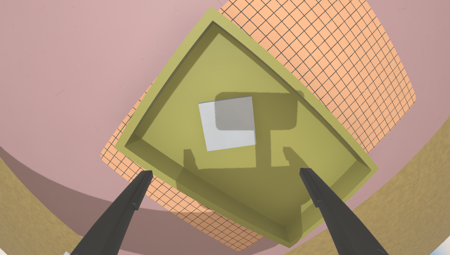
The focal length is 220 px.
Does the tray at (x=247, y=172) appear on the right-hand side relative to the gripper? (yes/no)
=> yes
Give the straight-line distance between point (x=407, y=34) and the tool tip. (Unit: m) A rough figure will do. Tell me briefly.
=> 0.26 m from the fingertips.
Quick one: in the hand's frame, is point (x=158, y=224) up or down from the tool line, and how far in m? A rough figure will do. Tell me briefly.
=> 0.14 m down in the tool frame.
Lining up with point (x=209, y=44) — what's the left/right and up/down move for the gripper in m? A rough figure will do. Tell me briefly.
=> 0.01 m left and 0.07 m up, roughly.
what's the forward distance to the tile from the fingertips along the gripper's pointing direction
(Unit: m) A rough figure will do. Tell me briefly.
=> 0.08 m or so.
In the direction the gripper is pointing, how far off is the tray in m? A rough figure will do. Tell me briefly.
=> Still 0.09 m.
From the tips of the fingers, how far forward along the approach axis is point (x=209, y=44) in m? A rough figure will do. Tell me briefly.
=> Approximately 0.09 m.
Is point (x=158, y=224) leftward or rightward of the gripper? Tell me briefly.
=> Left, that's it.
